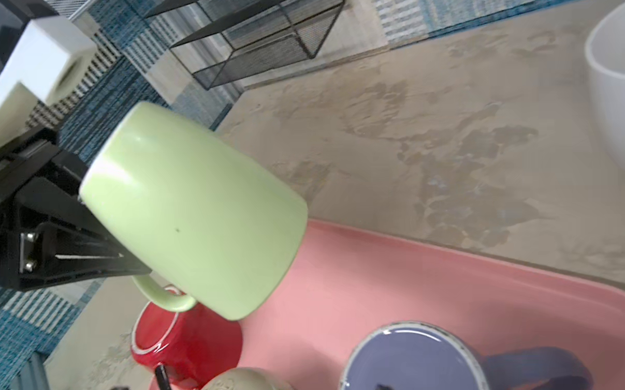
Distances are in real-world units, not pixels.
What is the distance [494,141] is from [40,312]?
2.689 ft

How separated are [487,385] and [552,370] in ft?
0.13

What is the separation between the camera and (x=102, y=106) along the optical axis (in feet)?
2.27

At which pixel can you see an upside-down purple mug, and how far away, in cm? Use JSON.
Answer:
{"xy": [416, 388], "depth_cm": 18.2}

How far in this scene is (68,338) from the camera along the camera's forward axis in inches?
22.71

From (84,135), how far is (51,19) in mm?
645

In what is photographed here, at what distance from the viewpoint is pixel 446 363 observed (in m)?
0.18

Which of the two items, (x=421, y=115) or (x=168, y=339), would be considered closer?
(x=168, y=339)

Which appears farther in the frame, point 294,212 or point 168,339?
point 168,339

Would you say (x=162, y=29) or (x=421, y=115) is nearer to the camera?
(x=421, y=115)

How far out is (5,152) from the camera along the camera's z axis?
17.2 centimetres

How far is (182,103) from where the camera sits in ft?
2.71

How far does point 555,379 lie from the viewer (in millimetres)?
188

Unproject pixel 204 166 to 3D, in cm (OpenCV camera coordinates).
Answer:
(-5.3, -1.3, 16.4)

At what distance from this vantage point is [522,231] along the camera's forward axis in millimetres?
305

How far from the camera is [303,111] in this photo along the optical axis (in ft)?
2.05

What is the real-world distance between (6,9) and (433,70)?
0.47 m

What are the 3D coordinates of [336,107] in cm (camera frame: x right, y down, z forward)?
(3.3, -12.8, 57.2)
